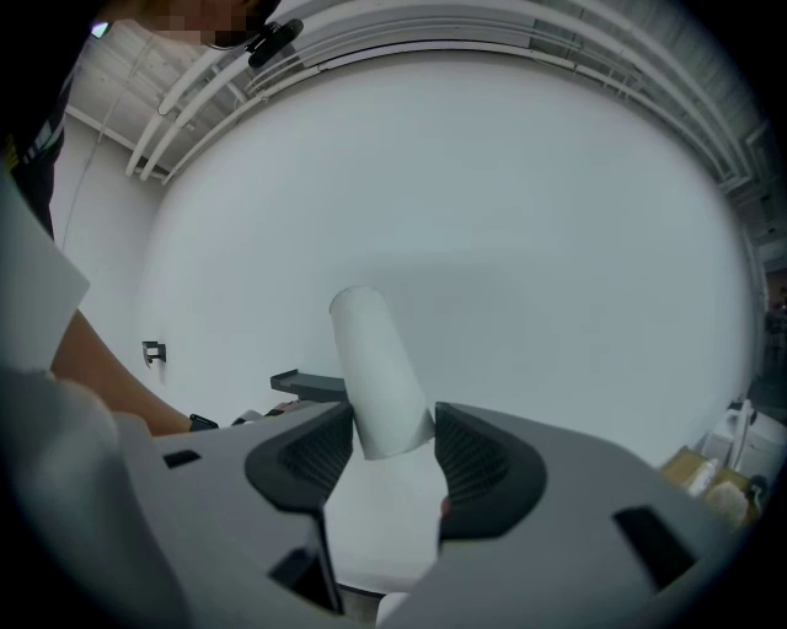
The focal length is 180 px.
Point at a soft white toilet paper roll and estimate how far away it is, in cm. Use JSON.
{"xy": [395, 423], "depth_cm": 9.4}
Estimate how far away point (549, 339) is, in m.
0.302
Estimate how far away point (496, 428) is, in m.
0.064
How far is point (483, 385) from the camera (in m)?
0.319
